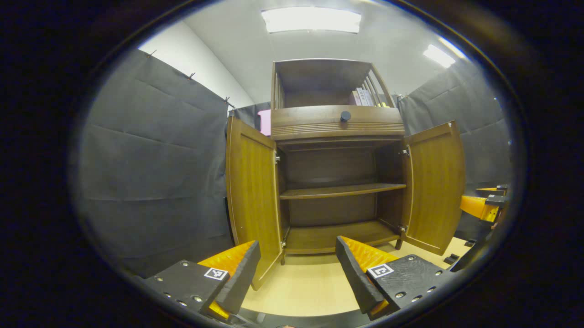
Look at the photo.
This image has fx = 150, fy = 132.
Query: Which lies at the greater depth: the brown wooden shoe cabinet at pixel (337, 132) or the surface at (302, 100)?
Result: the surface at (302, 100)
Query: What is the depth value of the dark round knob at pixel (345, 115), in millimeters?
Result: About 516 mm from the camera.
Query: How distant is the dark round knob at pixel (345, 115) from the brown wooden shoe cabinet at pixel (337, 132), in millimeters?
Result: Best guess: 83 mm.
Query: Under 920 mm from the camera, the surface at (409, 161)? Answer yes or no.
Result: yes
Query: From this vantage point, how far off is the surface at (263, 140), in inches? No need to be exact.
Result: 19 in.
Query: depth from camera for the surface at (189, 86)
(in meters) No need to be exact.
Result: 0.93 m from the camera.
